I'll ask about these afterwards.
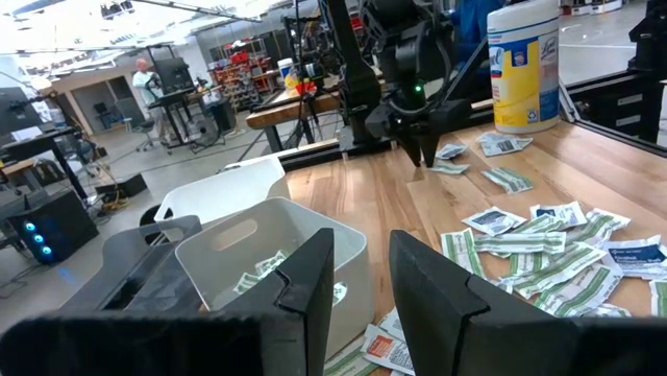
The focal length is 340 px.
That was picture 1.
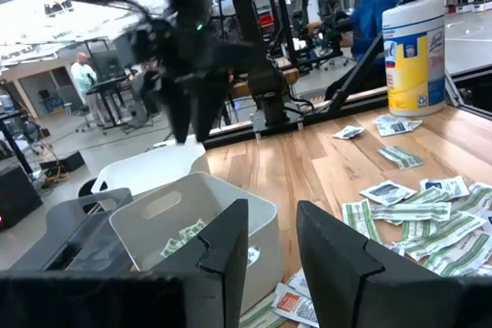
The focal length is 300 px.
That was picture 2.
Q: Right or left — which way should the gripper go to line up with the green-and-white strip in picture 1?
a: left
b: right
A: b
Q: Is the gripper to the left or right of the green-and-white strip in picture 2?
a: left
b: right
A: a
